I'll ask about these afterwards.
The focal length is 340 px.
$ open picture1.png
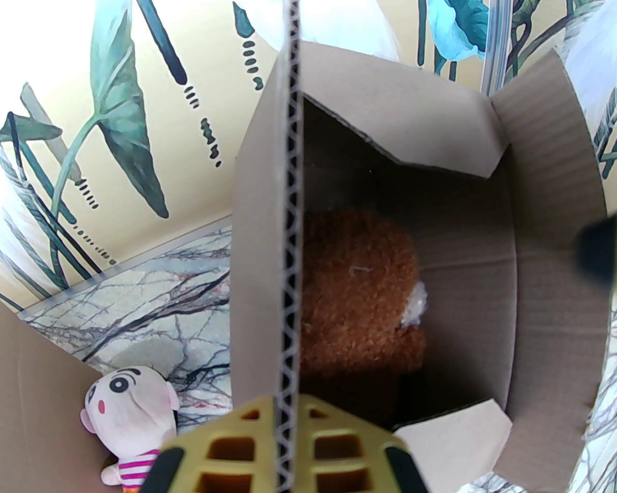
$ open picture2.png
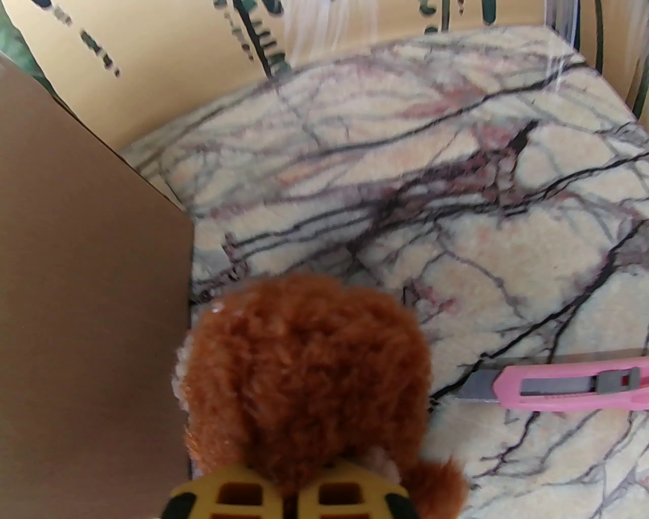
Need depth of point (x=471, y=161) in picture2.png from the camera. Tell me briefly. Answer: About 211 millimetres.
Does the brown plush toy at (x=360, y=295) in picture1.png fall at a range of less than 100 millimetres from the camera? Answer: no
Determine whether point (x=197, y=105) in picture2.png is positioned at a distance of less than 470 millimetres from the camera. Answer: yes
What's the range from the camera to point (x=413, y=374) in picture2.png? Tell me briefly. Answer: Approximately 92 millimetres.
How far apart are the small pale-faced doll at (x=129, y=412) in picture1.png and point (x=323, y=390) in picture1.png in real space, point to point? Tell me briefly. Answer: ~196 millimetres
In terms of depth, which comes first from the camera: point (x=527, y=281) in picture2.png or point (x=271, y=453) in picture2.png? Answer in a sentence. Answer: Point (x=271, y=453) in picture2.png is the nearer one.
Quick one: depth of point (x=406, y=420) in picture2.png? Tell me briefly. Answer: Around 90 millimetres.
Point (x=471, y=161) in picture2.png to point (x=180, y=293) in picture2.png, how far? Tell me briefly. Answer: ~231 millimetres
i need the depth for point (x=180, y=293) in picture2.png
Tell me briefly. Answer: Estimated at 237 millimetres.
